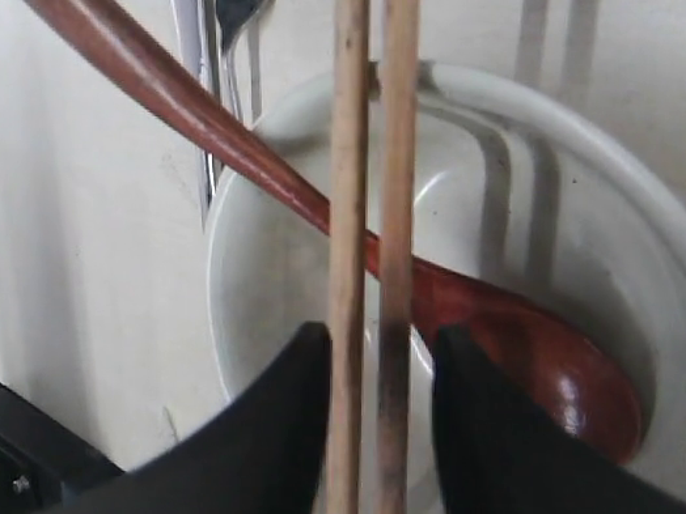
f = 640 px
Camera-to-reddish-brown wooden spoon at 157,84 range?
0.134 metres

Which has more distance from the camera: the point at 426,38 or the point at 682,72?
the point at 426,38

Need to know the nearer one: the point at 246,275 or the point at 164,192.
the point at 246,275

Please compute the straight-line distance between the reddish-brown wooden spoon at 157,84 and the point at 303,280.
0.069 metres

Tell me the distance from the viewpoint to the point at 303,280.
0.181 metres

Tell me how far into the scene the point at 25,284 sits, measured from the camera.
0.363 metres

